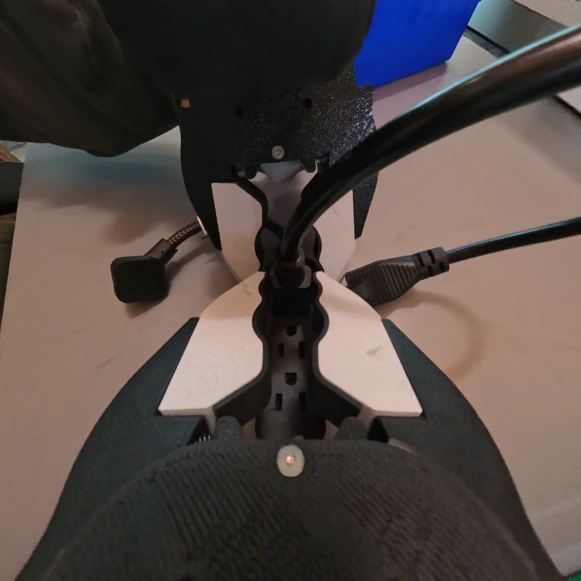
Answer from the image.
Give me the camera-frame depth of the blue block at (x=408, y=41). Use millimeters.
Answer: 258mm
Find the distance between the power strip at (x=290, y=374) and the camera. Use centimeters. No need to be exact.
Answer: 14cm
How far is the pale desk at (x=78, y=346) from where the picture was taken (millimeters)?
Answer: 190mm
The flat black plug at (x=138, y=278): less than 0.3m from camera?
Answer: yes
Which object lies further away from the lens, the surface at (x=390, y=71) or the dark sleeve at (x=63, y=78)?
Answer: the surface at (x=390, y=71)
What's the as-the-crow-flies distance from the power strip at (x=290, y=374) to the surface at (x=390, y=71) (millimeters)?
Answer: 349mm
